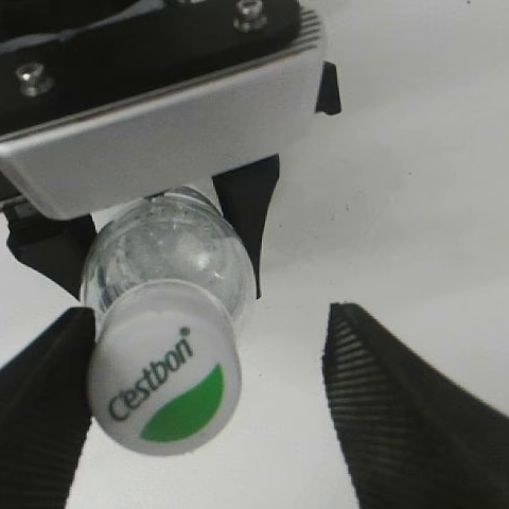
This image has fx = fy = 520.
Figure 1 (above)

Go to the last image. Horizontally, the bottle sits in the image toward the left.
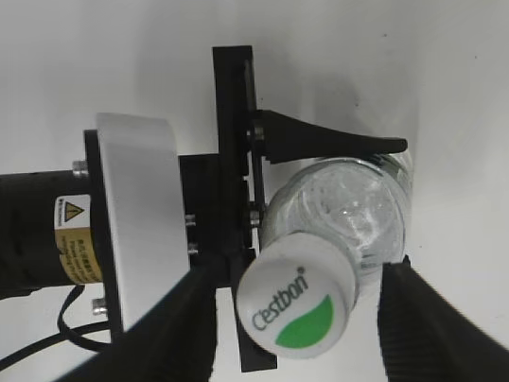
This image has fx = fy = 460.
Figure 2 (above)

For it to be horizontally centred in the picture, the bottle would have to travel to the left.
